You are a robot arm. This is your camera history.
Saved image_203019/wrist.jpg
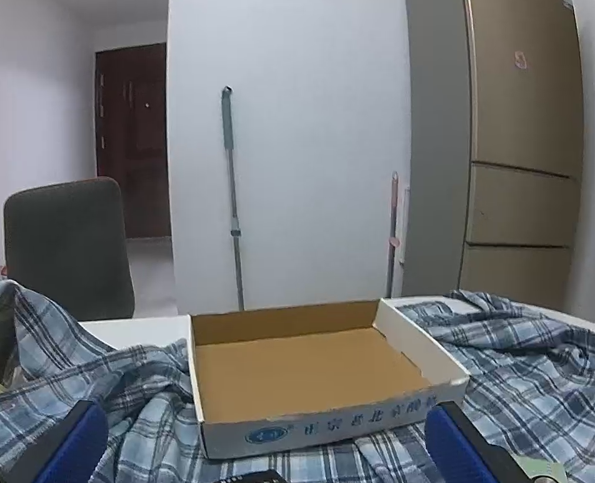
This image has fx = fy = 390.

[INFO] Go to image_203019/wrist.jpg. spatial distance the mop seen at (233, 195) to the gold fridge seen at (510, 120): 101.5 cm
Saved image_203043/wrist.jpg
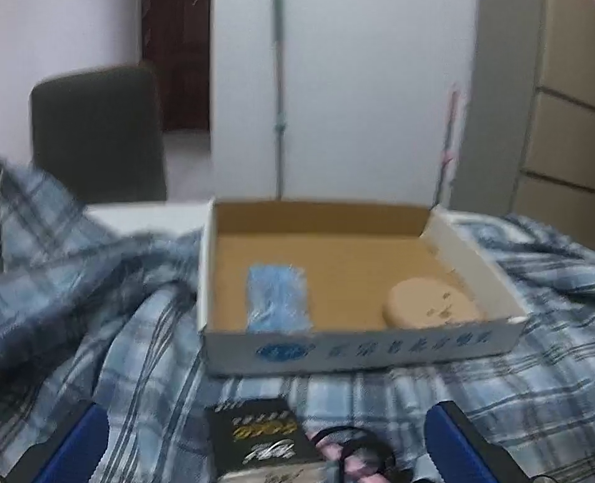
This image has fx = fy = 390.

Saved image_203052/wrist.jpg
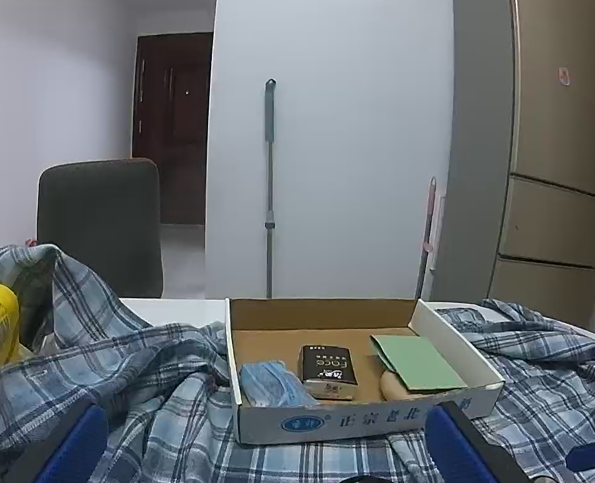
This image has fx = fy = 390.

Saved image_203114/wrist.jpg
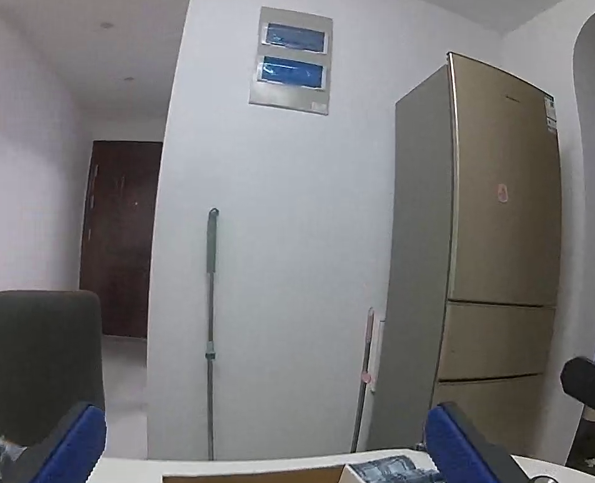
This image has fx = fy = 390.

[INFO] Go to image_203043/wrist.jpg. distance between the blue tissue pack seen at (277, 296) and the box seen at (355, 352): 6.5 cm
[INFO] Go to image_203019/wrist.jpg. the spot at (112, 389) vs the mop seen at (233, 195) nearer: the spot at (112, 389)
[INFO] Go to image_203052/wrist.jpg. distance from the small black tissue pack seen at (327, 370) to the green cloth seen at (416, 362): 9.2 cm
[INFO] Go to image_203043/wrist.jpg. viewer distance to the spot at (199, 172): 297.6 cm
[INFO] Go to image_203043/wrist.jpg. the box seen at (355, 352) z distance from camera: 23.1 cm
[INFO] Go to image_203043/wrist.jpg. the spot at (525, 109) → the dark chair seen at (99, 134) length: 116.3 cm
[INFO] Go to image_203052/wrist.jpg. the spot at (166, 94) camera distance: 376.8 cm
